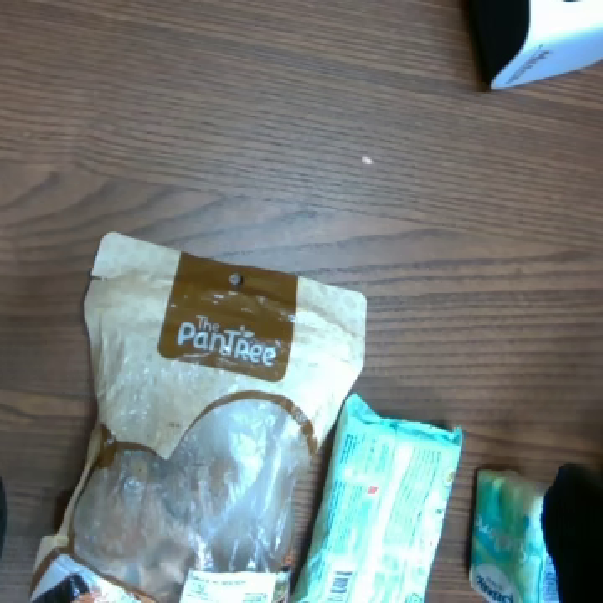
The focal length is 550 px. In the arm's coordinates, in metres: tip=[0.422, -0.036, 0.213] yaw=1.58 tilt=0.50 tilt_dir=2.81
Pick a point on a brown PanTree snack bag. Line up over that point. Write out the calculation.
Brown PanTree snack bag: at (230, 342)
Spot straight below the gripper: (187, 372)
Error right in the picture ~ 0.022 m
Error up in the picture ~ 0.015 m
Picture right, in the arm's axes = (cos(yaw), sin(yaw)) = (cos(1.58), sin(1.58)) = (-0.009, 1.000)
Picture up, in the arm's axes = (-sin(yaw), cos(yaw)) = (-1.000, -0.009)
Move = error right * picture right + error up * picture up = 0.022 * (-0.009, 1.000) + 0.015 * (-1.000, -0.009) = (-0.015, 0.022) m
Target = tip + move = (0.422, -0.036) + (-0.015, 0.022) = (0.407, -0.014) m
Distance to move = sqrt((-0.015)**2 + 0.022**2) = 0.027 m
Lined up to begin with (within 0.02 m)? 0.027 >= 0.02, so no
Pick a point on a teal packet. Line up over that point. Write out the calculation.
Teal packet: at (394, 463)
Spot straight below the gripper: (187, 372)
Error right in the picture ~ 0.117 m
Error up in the picture ~ -0.052 m
Picture right, in the arm's axes = (cos(yaw), sin(yaw)) = (cos(1.58), sin(1.58)) = (-0.009, 1.000)
Picture up, in the arm's axes = (-sin(yaw), cos(yaw)) = (-1.000, -0.009)
Move = error right * picture right + error up * picture up = 0.117 * (-0.009, 1.000) + (-0.052) * (-1.000, -0.009) = (0.051, 0.117) m
Target = tip + move = (0.422, -0.036) + (0.051, 0.117) = (0.473, 0.081) m
Distance to move = sqrt(0.051**2 + 0.117**2) = 0.128 m
Lined up to begin with (within 0.02 m)? 0.128 >= 0.02, so no
